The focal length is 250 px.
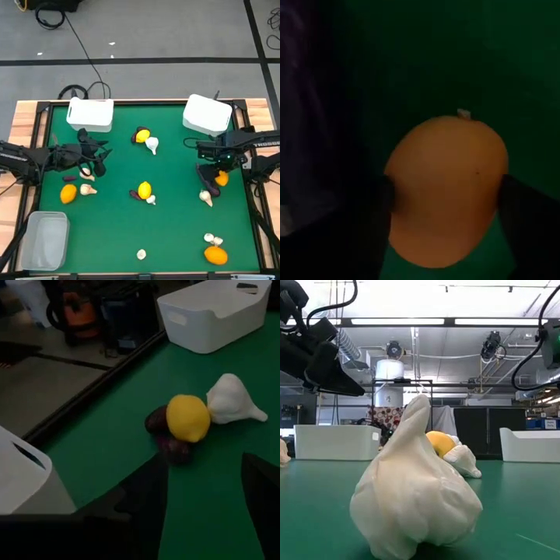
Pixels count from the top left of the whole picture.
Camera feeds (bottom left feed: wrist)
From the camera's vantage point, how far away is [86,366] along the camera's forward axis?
7.932ft

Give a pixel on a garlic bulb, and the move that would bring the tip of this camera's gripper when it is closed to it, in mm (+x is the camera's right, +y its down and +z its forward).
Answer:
(233, 403), offset (77, -39, 167)

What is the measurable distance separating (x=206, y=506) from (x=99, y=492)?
116mm

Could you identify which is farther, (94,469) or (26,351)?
(26,351)

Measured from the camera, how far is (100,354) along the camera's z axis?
257.1 cm

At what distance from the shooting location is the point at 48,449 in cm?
35.6

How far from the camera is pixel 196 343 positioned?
0.441 m

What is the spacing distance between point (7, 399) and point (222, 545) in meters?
2.375

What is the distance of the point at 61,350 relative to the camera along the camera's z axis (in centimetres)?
286.6

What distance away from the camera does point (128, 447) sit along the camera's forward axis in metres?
0.321

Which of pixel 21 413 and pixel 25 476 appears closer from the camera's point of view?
pixel 25 476

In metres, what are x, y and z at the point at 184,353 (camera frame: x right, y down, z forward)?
(0.085, -0.126, 0.470)

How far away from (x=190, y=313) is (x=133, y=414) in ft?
0.641

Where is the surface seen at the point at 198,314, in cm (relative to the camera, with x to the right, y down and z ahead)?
(9.3, -17.2, 39.8)

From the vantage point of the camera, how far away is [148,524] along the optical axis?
7.2cm

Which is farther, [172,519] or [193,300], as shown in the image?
[193,300]

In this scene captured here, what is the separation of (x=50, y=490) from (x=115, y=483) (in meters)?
0.094

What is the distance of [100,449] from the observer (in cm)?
33.1

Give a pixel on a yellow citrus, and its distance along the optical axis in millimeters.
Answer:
(188, 417), 271 millimeters
